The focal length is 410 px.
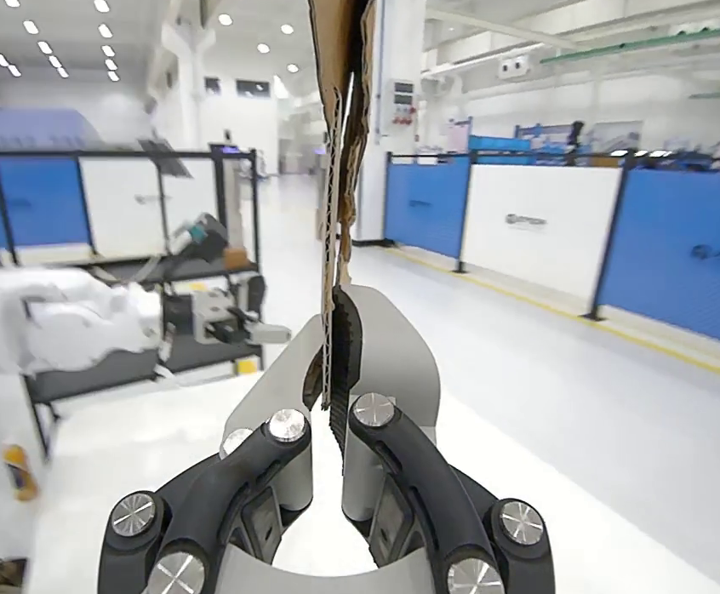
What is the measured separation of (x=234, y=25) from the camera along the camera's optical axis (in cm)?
494.4

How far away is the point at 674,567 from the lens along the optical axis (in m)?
0.40

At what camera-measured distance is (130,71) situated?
17.137ft

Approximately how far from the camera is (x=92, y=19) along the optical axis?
15.722ft

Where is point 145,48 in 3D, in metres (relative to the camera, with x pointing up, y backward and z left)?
(3.285, -5.197, 2.909)

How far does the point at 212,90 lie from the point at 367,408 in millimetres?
5730

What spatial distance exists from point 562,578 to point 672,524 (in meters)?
1.27

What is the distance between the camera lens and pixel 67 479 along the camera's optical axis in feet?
1.52

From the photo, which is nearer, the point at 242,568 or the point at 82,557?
the point at 242,568

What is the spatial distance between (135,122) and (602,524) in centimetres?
638.2

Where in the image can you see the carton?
(332, 80)

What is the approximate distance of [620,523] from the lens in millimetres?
446

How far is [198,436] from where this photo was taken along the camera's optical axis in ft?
1.83

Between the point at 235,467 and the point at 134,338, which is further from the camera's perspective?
the point at 134,338

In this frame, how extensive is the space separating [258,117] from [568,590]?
220.27 inches

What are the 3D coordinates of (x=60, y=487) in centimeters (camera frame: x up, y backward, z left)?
(-22.8, -45.1, 36.2)

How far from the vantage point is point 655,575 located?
387mm

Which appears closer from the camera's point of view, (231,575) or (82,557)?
(231,575)
